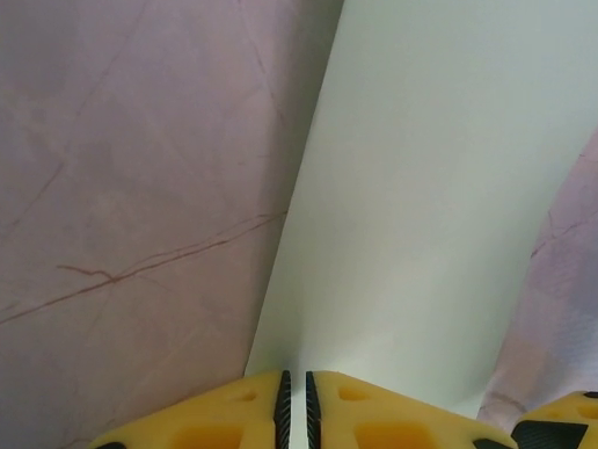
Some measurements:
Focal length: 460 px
What's the camera's distance to the spot at pixel (111, 364), in centimeters?

6.9

Determine the distance from the spot at pixel (303, 111) to the spot at pixel (411, 138). Give it in centimeters.

2.2

I'm trying to tell which is farther from the camera, the spot at pixel (225, 301) or the spot at pixel (568, 52).

spot at pixel (568, 52)

